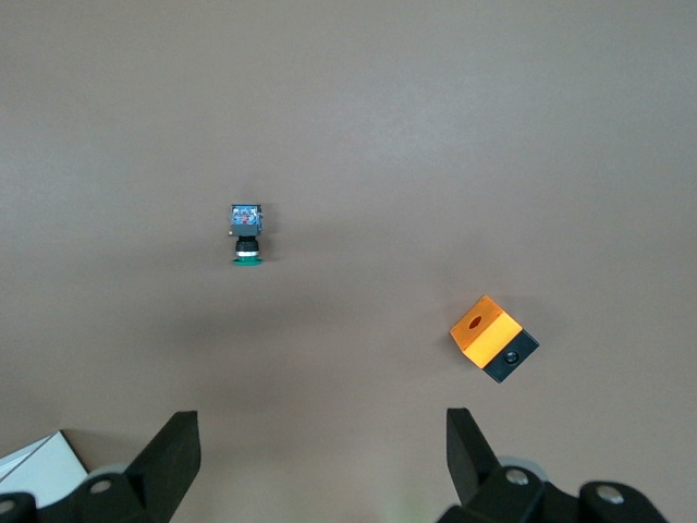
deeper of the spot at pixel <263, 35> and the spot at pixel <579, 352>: The spot at pixel <579, 352>
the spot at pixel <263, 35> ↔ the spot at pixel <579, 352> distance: 23.5 inches
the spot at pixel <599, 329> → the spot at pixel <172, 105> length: 25.4 inches
